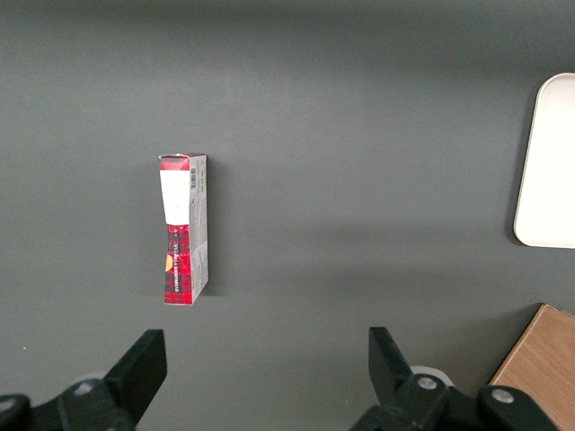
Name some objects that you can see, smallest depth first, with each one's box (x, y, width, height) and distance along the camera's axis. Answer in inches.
red and white box: [159, 154, 49, 151]; 16.9 in
brown wooden board: [491, 304, 84, 127]; 20.7 in
white plastic tray: [514, 74, 61, 174]; 21.1 in

